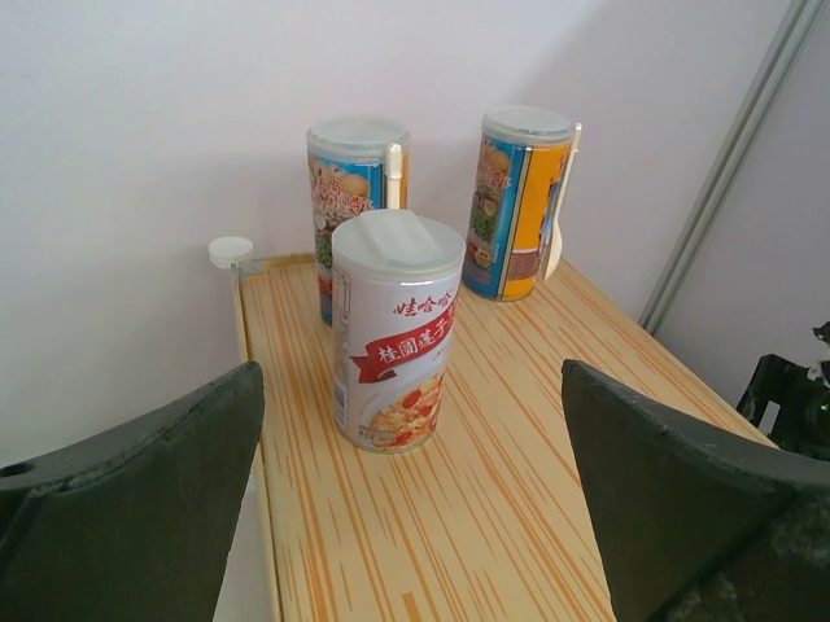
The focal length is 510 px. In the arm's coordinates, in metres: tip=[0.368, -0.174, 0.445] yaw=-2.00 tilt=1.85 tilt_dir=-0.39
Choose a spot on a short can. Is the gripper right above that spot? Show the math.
Short can: pixel (525, 141)
Spot straight below the gripper: (378, 592)
Error right in the picture ≈ 0.076 m
Error up in the picture ≈ 0.239 m
Picture right, in the arm's axes = (cos(yaw), sin(yaw)) = (cos(-2.00), sin(-2.00)) = (-0.416, -0.909)
Picture up, in the arm's axes = (-sin(yaw), cos(yaw)) = (0.909, -0.416)
Move = error right · picture right + error up · picture up = 0.076 · (-0.416, -0.909) + 0.239 · (0.909, -0.416) = (0.186, -0.169) m
Goal = tip + move = (0.368, -0.174) + (0.186, -0.169) = (0.554, -0.343) m
Distance to move = √(0.186² + (-0.169)²) = 0.251 m
Lined up (within 0.02 m)? 0.251 ≥ 0.02, so no
